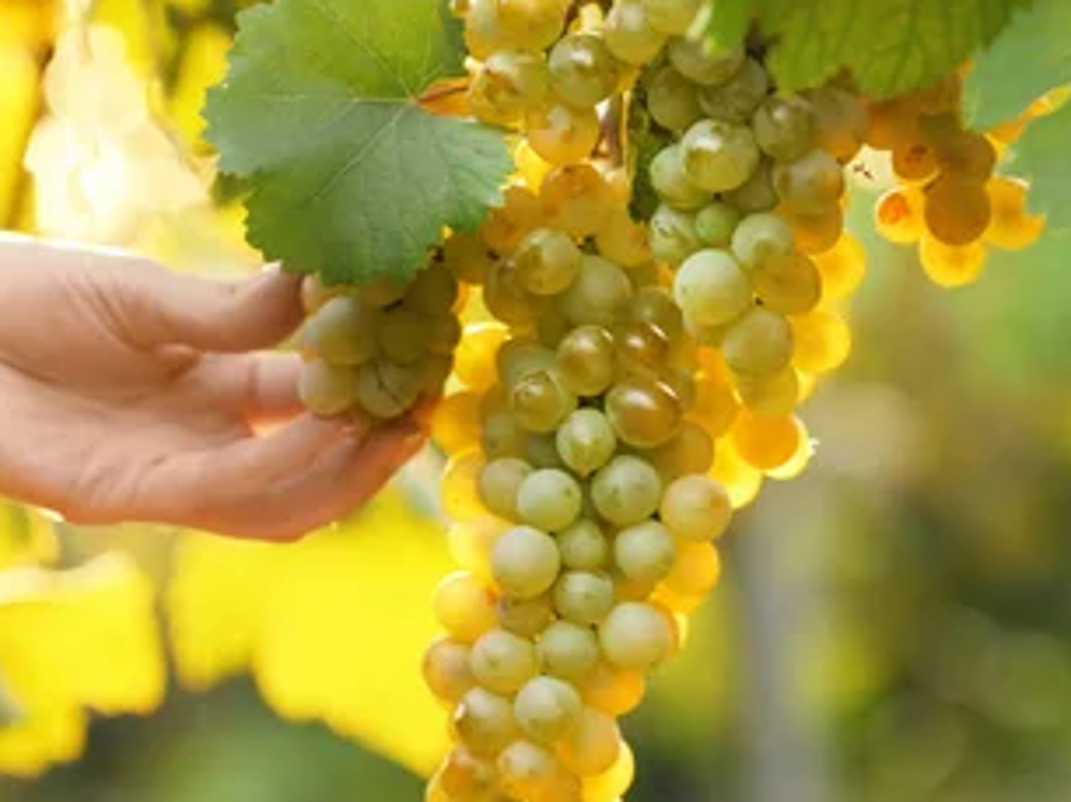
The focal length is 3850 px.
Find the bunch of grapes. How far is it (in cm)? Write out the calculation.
Location: (950, 183)
Edges: (915, 92), (978, 274)
Span in pixels = √((978 - 915)² + (274 - 92)²) = 193 px
Real span ≈ 5.0 cm
Distance from the camera = focal length × real span / span in pixels = 3850 × 5.0 / 193 = 99.7 cm
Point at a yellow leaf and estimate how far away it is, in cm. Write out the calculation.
Location: (323, 625)
Edges: (173, 579), (421, 656)
Span in pixels = √((421 - 173)² + (656 - 579)²) = 260 px
Real span ≈ 10.8 cm
Distance from the camera = focal length × real span / span in pixels = 3850 × 10.8 / 260 = 159.9 cm
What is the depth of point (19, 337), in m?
1.171
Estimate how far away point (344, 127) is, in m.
0.990
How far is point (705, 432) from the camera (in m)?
1.017
